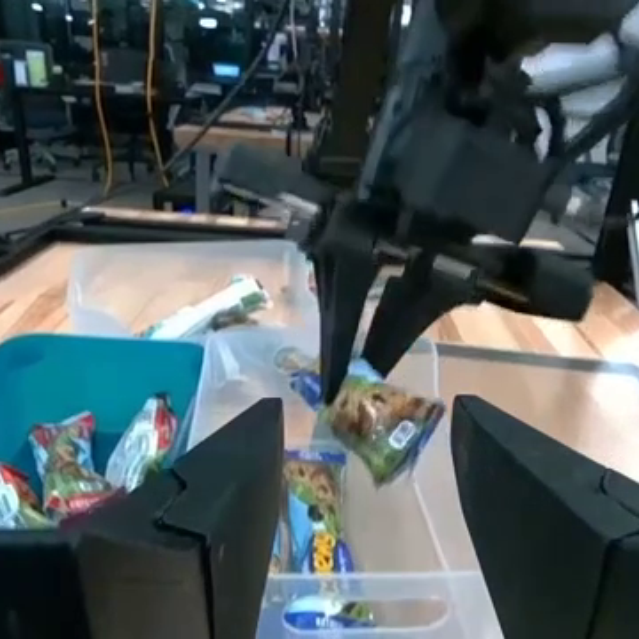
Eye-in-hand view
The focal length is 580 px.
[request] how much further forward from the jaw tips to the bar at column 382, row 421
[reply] around 0.118 m
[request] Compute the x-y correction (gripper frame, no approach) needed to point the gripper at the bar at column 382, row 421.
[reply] right by 0.016 m, then down by 0.066 m
